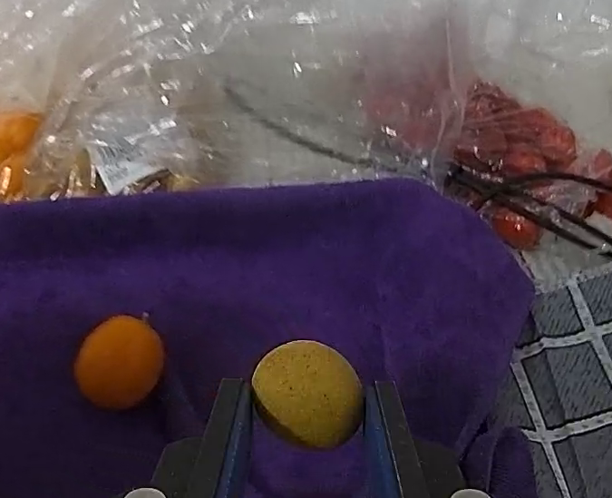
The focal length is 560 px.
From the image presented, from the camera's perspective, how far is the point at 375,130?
9.94 inches

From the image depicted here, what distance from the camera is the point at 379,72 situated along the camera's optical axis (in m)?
0.23

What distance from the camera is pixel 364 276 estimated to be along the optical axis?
0.24 metres

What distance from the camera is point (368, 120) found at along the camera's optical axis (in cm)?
24.9

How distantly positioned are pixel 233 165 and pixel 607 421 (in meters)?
0.20

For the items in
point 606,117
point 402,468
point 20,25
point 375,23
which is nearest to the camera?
point 402,468

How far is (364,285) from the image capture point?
238mm

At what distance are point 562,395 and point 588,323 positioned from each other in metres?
0.04

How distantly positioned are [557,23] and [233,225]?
0.23m

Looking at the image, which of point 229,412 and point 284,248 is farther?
point 284,248

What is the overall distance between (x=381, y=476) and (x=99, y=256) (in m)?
0.20

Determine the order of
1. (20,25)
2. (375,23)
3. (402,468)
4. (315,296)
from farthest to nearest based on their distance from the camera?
1. (20,25)
2. (315,296)
3. (375,23)
4. (402,468)

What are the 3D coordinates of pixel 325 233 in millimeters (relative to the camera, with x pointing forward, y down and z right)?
(246, -7, 9)

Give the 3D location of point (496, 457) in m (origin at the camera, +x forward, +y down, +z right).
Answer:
(0.153, 0.062, 0.057)

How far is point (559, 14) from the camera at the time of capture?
11.74 inches

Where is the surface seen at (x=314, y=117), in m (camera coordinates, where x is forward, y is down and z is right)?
(0.254, -0.061, 0.004)

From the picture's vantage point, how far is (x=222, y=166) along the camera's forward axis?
0.881 feet

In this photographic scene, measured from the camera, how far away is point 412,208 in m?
0.23

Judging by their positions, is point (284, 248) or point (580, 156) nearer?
point (284, 248)

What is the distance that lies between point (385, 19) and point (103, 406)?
18.3 cm

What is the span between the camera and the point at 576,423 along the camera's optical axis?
0.629 feet

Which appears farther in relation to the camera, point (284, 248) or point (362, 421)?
point (284, 248)

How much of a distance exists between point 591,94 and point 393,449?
0.29 m
